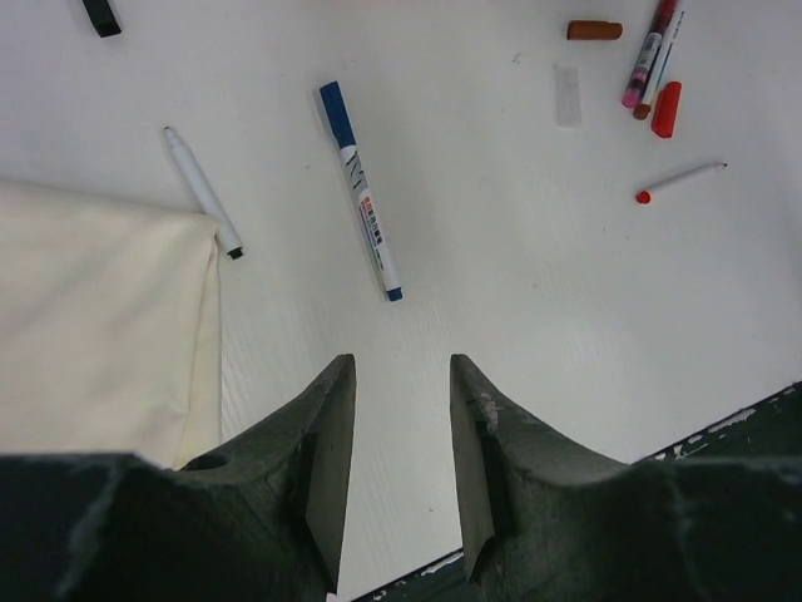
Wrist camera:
* **the brown cap near (x=580, y=30) L-R distance from jaws:** right by 12.6 centimetres
* **fingertips to the blue cap near (x=330, y=93) along approach axis:** 20.5 centimetres
* **the blue cap near (x=330, y=93) left/right from fingers:** left by 4.4 centimetres
* **left/right shift for the red cap near (x=667, y=107):** right by 19.7 centimetres
* **distance from fingertips to the pink pen near (x=653, y=43):** 35.1 centimetres
* **the white pen near (x=184, y=159) lateral position vs fingertips:** left by 12.5 centimetres
